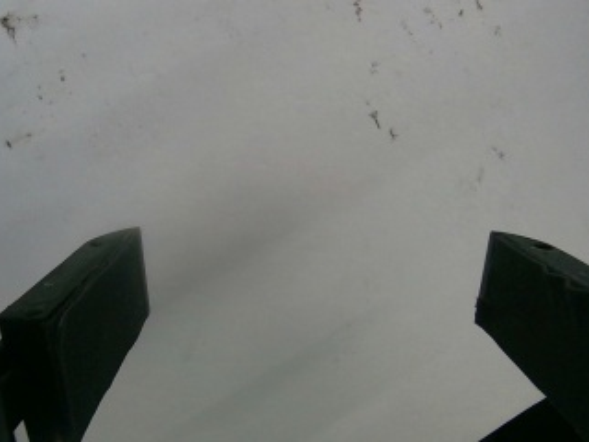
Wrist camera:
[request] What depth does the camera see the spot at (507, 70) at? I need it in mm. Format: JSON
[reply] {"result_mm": 179}
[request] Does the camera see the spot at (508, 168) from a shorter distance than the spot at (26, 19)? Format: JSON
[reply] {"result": false}
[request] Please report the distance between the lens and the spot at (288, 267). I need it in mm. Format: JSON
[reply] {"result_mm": 168}
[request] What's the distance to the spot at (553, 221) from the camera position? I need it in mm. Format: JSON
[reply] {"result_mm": 192}
